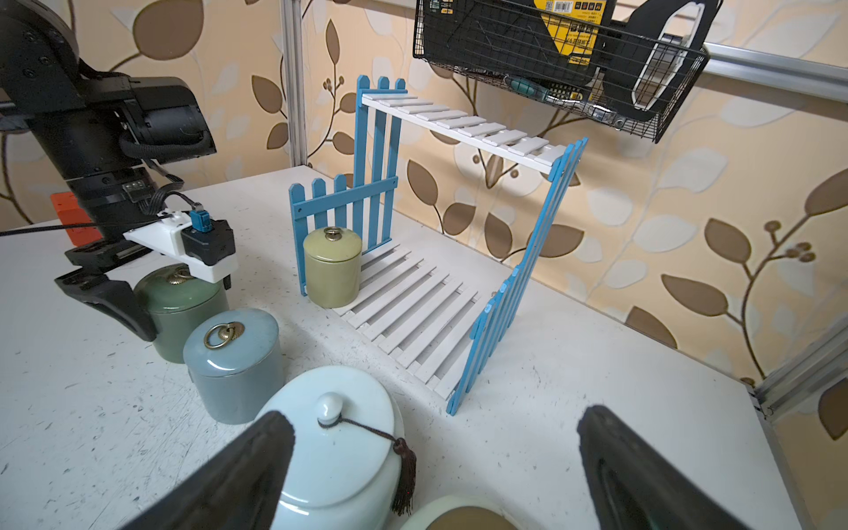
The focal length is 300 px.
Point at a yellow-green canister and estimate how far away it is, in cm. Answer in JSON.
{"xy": [331, 245], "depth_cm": 40.6}
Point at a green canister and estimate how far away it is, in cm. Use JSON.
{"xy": [181, 300], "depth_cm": 32.2}
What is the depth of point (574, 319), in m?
0.564
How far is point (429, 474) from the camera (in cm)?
31.6
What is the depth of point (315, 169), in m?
0.902
